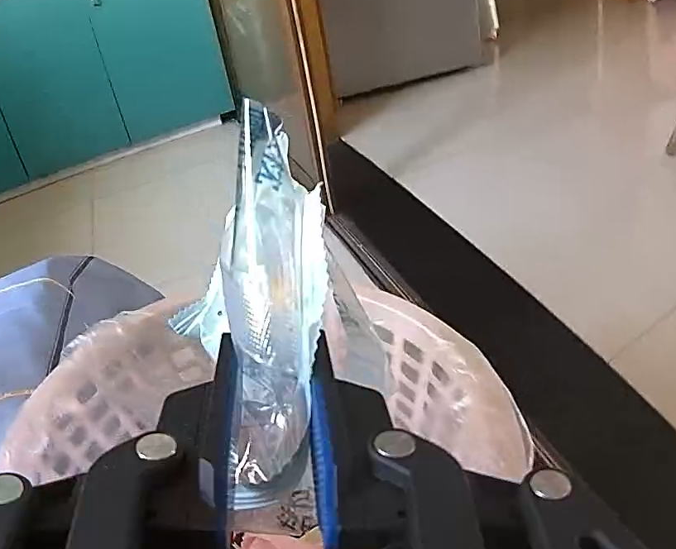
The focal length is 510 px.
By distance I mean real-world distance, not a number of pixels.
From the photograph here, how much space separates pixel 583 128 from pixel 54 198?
5.885 ft

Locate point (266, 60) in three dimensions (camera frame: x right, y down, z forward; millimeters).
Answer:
(-186, -571, 1270)

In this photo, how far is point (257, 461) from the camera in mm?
115

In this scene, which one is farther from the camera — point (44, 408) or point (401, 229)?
point (401, 229)

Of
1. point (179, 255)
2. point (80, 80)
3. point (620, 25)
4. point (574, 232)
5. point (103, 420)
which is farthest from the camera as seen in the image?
point (620, 25)

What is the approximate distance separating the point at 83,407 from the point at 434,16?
191.7 cm

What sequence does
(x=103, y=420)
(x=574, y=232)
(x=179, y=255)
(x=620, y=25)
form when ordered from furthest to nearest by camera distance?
1. (x=620, y=25)
2. (x=179, y=255)
3. (x=574, y=232)
4. (x=103, y=420)

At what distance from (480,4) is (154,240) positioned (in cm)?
177.4

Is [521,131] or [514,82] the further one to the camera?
[514,82]

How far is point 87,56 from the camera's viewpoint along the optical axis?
1463 mm

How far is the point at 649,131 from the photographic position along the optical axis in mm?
1398

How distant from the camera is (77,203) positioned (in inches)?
58.98

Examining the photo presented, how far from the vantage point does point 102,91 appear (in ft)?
5.095

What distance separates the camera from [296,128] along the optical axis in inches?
49.59

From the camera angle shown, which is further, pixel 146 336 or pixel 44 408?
pixel 146 336

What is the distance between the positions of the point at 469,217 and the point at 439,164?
0.933 feet

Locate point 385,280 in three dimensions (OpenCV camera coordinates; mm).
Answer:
(95, 13, 1022)

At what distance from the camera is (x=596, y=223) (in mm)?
1093

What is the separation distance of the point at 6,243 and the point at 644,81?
8.048 feet

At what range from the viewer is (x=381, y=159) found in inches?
57.48

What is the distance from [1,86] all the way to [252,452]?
1.809m

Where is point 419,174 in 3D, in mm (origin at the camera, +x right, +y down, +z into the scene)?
(226, -272, 1374)

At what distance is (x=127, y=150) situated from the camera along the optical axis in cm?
171.8
